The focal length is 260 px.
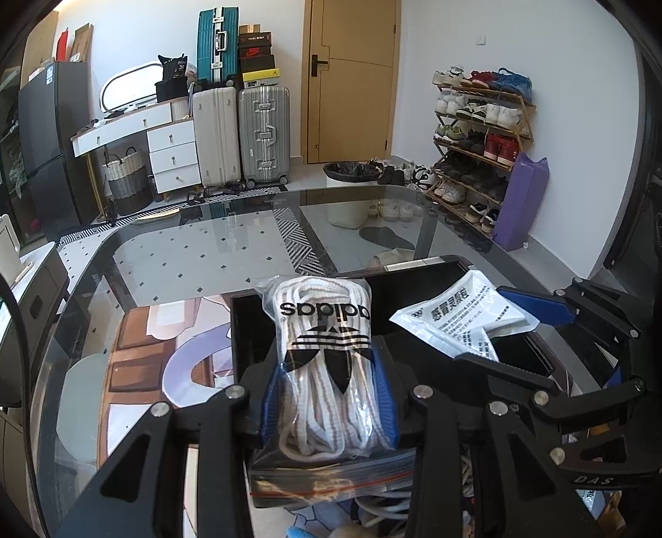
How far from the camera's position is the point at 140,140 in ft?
4.73

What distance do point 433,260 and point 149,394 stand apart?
10.05 inches

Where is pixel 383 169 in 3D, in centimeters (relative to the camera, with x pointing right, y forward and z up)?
(41.8, 193.1, 79.9)

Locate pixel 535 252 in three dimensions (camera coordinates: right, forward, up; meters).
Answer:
(1.238, 1.199, 0.108)

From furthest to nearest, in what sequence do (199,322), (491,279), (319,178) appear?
(319,178), (491,279), (199,322)

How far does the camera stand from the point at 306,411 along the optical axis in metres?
0.08

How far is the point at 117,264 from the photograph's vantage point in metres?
0.31

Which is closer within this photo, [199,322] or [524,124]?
[199,322]

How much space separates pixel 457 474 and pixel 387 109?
269.7 cm

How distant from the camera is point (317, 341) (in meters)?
0.10

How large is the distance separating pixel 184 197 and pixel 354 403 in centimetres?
191.7

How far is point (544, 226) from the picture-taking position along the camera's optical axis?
1125 millimetres

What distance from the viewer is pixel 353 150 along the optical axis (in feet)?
7.63

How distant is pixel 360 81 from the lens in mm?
1892

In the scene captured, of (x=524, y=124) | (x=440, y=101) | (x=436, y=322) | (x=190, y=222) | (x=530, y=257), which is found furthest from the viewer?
(x=440, y=101)

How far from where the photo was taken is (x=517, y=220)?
110.2 centimetres

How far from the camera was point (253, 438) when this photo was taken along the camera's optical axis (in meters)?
0.06

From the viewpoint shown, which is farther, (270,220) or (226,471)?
(270,220)

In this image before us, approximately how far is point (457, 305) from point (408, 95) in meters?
2.51

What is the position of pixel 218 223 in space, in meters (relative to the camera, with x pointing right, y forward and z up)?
(-0.193, 0.408, 0.079)

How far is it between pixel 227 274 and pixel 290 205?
0.24m

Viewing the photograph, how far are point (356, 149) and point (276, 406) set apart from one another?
2.57 meters

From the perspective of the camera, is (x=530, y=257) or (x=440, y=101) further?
(x=440, y=101)
